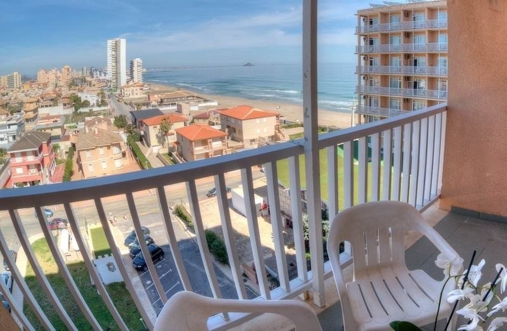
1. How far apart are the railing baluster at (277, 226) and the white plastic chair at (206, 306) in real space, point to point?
My estimate is 94 centimetres.
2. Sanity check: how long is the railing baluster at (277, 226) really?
75 centimetres, roughly.
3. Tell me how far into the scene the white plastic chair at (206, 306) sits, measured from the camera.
That's 184 centimetres.
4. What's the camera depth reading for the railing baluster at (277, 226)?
270 centimetres, roughly.
